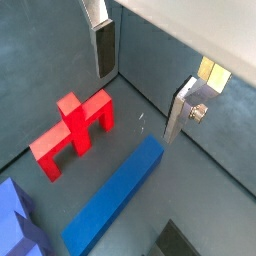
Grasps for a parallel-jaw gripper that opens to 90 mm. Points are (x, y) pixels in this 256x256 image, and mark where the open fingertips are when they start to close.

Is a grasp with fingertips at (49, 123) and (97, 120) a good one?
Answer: Yes

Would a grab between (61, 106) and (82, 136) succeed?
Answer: Yes

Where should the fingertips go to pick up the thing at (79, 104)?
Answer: [[56, 112], [93, 124]]

